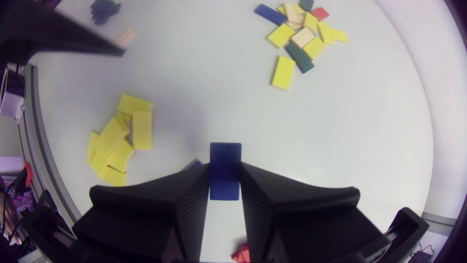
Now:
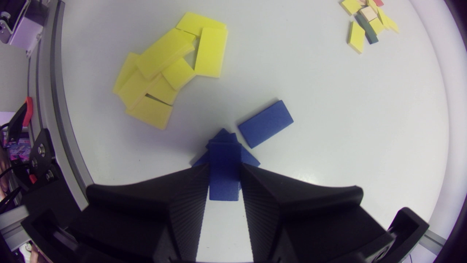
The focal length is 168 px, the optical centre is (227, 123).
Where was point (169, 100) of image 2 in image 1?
[122, 169]
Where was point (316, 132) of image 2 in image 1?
hidden
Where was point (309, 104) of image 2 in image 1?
hidden
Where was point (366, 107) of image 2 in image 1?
[296, 144]
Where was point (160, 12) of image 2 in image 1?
[105, 94]
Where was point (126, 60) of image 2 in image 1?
[89, 138]
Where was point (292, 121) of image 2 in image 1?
hidden
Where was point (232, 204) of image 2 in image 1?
hidden
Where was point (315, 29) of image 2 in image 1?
[233, 82]
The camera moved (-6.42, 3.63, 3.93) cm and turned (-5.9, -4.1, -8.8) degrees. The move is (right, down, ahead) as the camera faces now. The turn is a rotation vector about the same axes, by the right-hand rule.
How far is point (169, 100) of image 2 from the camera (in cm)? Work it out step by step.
Match in image 1: (122, 169)
Lens distortion: too large to triangulate
Depth by eye: about 12.9 cm
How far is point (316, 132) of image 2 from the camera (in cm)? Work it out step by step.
Match in image 1: hidden, so can't triangulate
Depth by eye: about 13.6 cm
